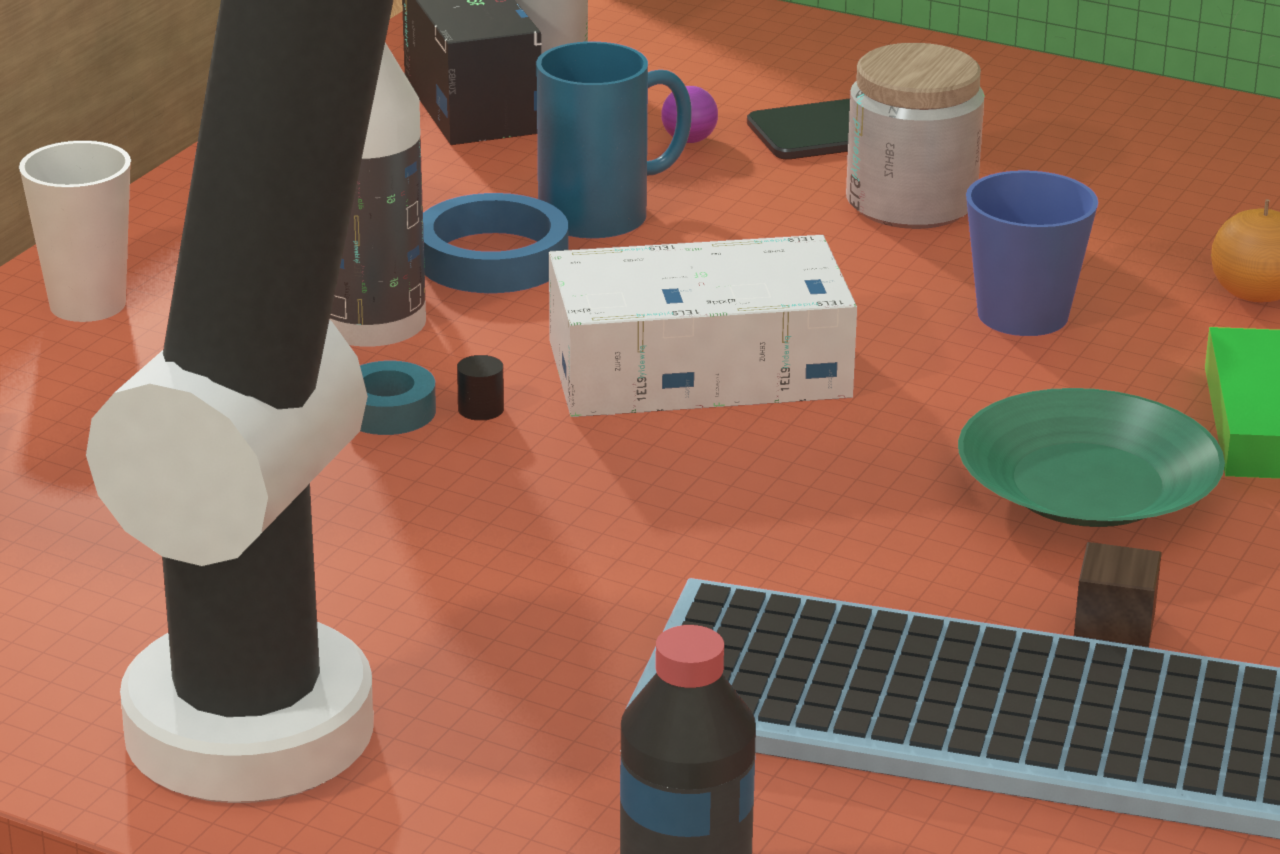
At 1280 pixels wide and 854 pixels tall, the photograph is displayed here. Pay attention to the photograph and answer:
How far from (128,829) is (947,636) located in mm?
427

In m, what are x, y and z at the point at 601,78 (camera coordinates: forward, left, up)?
(2.039, 0.026, 0.231)

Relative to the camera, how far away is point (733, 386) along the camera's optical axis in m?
1.819

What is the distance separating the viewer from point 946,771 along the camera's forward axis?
4.898ft

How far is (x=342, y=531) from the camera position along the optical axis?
1699mm

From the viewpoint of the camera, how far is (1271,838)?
1.464m

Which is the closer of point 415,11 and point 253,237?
point 253,237

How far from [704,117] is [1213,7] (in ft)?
1.283

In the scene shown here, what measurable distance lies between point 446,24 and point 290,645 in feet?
2.512

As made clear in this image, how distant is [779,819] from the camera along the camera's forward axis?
147.4 cm

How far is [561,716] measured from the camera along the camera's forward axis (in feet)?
5.074

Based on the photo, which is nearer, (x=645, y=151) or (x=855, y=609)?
(x=855, y=609)

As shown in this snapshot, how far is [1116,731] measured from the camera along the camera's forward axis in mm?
1513

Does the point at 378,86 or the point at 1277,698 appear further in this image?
the point at 378,86

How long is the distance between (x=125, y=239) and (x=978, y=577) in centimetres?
59.1

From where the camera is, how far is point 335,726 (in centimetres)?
148.3

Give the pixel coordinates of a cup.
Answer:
(1028,248)

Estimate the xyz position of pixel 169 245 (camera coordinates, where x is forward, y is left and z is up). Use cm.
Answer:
(200.7, 30.7, 11.9)
